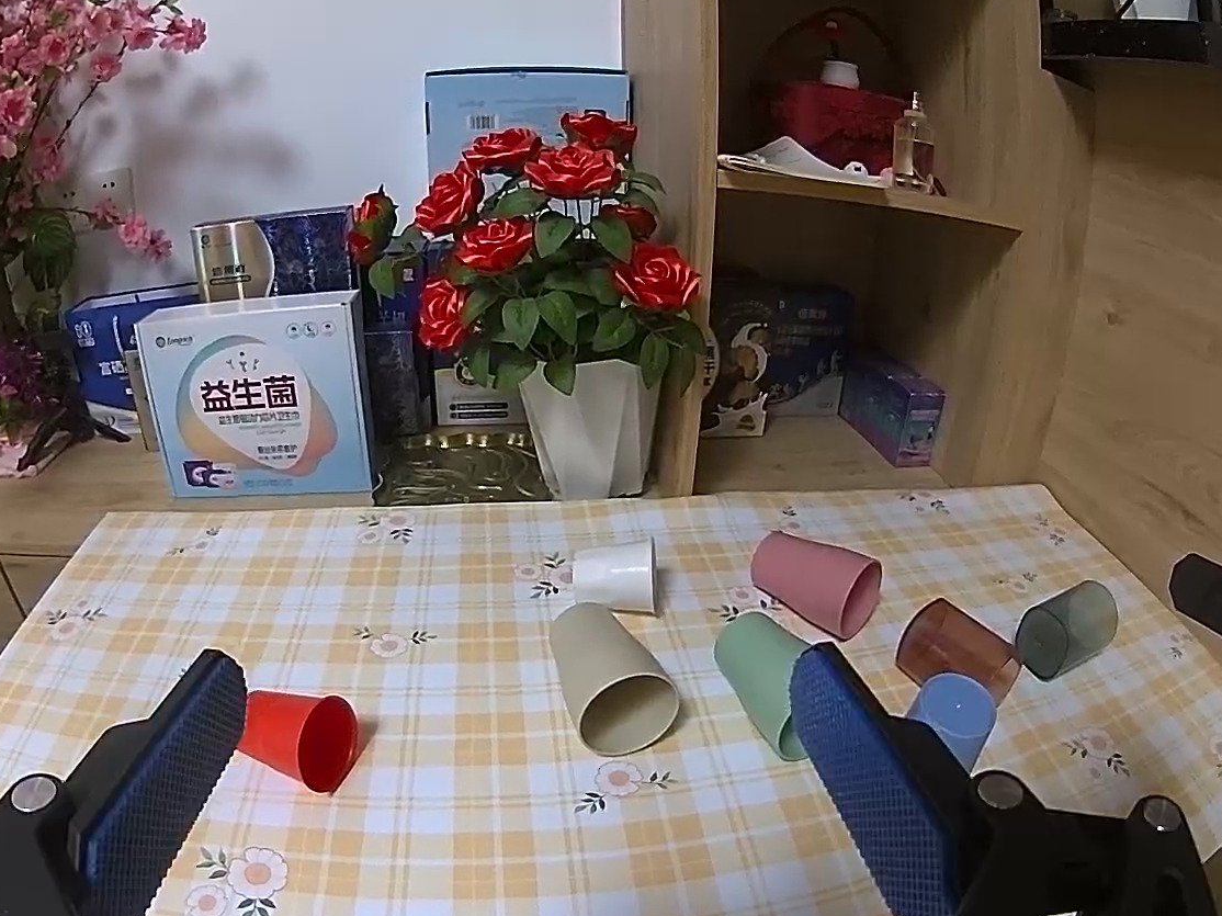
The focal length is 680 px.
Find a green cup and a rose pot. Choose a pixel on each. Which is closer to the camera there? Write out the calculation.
Green cup: pixel (753, 651), depth ≈ 43.4 cm
Rose pot: pixel (595, 438), depth ≈ 70.7 cm
Comparison: 43.4 < 70.7
Closer to the camera: green cup
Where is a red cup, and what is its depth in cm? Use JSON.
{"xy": [308, 735], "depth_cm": 39.2}
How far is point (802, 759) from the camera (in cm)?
40.1
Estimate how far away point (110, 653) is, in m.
0.492
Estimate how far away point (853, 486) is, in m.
0.790
